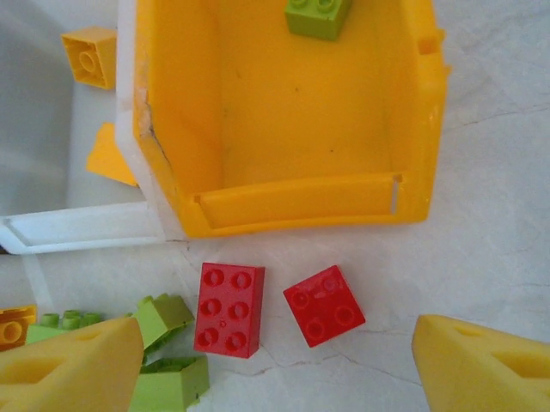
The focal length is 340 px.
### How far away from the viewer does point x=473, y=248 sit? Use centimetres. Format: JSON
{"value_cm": 17}

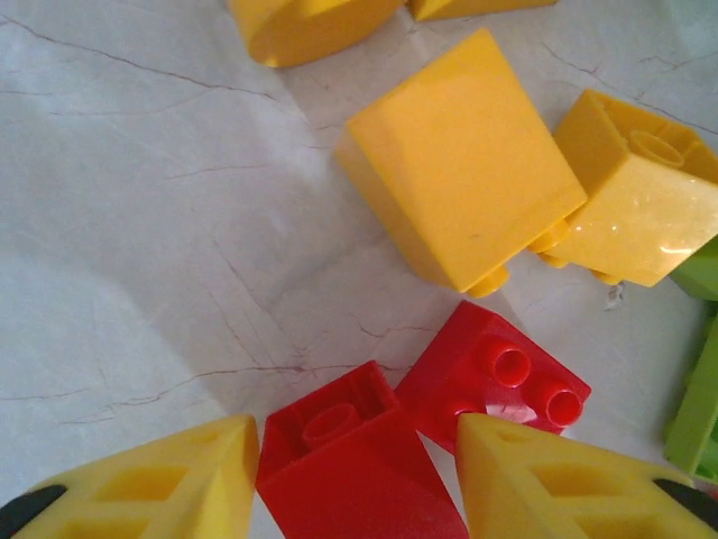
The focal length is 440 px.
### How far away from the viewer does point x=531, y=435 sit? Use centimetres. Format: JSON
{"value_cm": 8}

